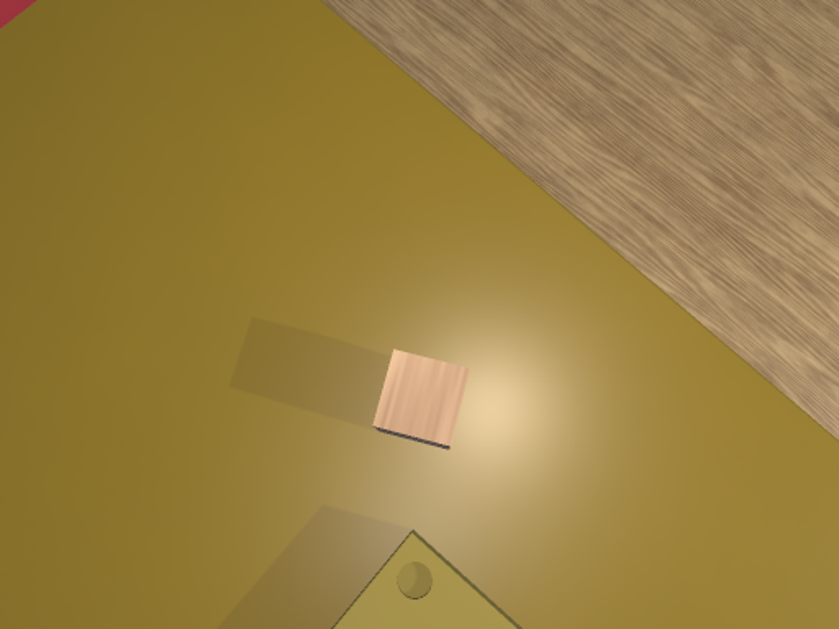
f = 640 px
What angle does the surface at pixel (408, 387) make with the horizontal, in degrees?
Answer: 0
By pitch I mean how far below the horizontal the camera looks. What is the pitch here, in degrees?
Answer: 76
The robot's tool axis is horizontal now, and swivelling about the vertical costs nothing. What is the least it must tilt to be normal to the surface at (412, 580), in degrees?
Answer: 90
